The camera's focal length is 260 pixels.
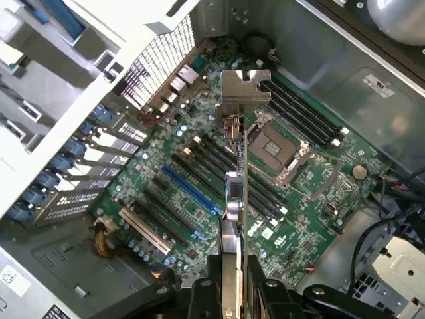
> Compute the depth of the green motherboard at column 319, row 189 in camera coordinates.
35.3 cm.
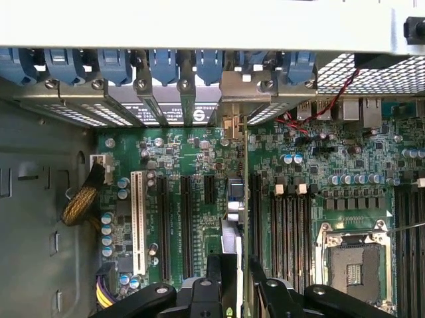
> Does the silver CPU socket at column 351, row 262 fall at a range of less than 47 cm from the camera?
Yes.
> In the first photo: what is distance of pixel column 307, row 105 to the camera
36.2 cm.
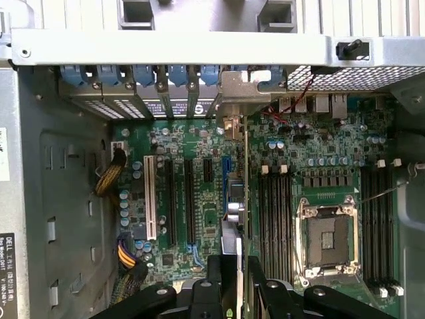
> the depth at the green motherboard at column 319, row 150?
29.9 cm.
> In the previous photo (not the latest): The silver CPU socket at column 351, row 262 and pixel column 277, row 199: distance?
9.6 cm.
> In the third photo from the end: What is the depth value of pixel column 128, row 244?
36.1 cm.
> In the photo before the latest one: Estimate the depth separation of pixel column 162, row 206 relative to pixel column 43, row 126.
7.4 cm.
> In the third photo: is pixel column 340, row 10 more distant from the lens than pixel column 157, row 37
Yes.
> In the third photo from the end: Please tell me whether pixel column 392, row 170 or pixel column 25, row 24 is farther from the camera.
Pixel column 392, row 170.
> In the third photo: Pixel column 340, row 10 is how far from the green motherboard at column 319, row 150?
18.1 cm.
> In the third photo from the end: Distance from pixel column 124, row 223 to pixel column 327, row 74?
32.0 cm.
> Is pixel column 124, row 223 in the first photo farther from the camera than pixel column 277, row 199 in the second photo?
Yes.
